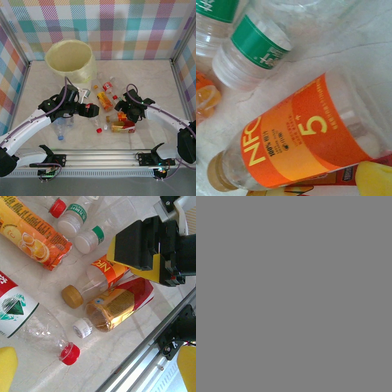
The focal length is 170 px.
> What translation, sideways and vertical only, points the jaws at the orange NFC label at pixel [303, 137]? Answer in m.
0.016 right, 0.018 up
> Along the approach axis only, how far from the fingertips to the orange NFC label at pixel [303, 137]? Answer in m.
0.007
